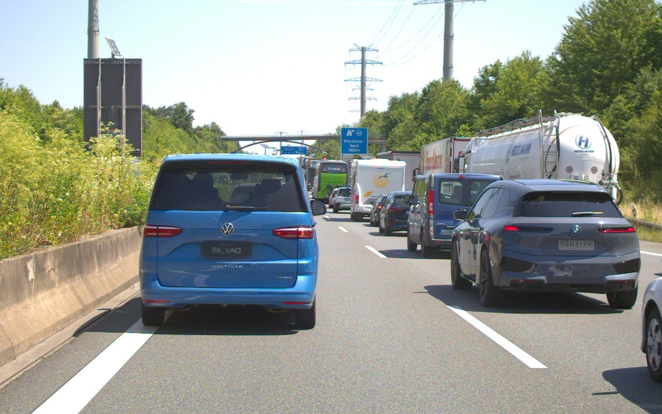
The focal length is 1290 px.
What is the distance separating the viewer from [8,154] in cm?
1226

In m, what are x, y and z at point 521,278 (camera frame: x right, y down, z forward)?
(2.36, 0.88, 15.97)

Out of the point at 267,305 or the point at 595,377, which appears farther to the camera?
the point at 267,305

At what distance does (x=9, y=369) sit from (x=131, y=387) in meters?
1.71

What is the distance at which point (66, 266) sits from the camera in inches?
585

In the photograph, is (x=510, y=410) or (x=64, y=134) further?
(x=64, y=134)

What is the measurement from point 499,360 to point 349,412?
3.03m

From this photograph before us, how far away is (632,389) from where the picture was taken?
9.98 m

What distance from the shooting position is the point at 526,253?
1600 cm

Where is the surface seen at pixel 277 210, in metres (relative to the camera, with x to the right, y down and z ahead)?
(-0.54, 0.03, 13.04)

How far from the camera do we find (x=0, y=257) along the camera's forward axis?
38.7 ft

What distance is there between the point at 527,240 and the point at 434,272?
8095mm

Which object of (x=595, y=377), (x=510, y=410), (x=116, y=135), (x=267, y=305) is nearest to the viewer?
(x=510, y=410)

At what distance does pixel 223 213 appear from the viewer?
13.0 meters

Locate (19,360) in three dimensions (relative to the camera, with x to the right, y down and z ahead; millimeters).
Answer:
(-2767, 1354, 11439)

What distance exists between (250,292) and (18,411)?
4702 mm

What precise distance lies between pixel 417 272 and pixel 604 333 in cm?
1006

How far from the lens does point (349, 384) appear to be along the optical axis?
10028 millimetres

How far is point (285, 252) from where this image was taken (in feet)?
43.0

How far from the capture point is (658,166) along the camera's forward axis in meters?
71.2

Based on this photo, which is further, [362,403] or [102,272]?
[102,272]

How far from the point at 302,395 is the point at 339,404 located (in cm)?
50

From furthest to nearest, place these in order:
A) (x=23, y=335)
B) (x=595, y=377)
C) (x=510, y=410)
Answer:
(x=23, y=335)
(x=595, y=377)
(x=510, y=410)
